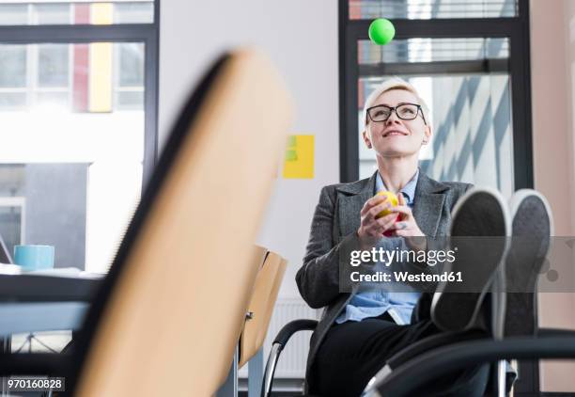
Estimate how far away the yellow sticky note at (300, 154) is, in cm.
420.7
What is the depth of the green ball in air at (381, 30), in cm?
402.3
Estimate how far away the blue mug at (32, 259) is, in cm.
193.0
